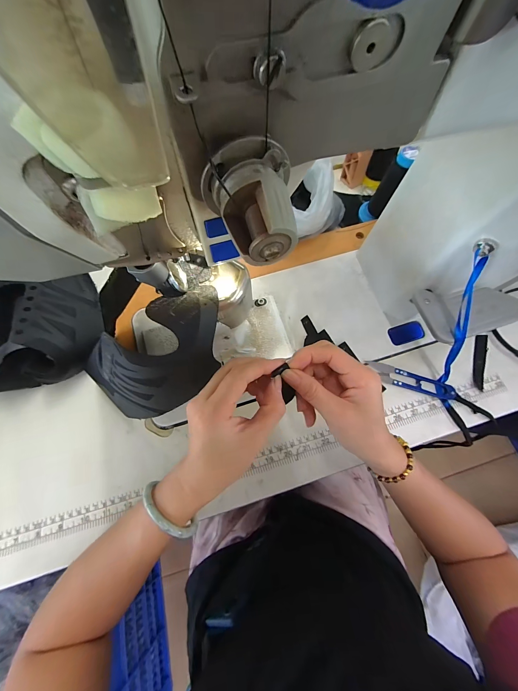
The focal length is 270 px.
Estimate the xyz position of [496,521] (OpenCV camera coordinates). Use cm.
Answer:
(106.7, 79.3, 120.6)

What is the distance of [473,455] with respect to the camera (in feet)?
4.18

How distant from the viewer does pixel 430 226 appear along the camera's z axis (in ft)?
0.91

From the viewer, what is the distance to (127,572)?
230 mm

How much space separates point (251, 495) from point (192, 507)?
0.387ft

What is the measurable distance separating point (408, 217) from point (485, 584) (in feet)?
1.27

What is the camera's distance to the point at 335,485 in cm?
49.8

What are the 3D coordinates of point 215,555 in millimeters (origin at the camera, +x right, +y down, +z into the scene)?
(-74, 359, 459)

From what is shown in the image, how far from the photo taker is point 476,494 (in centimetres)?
124.9

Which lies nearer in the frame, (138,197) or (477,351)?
(138,197)

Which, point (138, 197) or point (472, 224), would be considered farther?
point (472, 224)

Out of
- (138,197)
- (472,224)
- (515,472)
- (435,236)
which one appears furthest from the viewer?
(515,472)

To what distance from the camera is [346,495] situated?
48.5cm

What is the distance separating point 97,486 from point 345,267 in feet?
1.52

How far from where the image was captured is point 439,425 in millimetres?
353

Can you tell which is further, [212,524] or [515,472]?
[515,472]

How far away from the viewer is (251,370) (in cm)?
21.5

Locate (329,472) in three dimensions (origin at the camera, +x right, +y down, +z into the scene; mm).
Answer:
(87, 157, 330)

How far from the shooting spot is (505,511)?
119.8 centimetres

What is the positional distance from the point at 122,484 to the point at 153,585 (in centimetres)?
85.3

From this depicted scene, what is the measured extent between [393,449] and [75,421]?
15.81 inches

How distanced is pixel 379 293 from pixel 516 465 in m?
1.42

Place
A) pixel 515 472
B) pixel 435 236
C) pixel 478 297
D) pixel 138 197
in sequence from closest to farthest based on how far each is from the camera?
pixel 138 197 < pixel 435 236 < pixel 478 297 < pixel 515 472
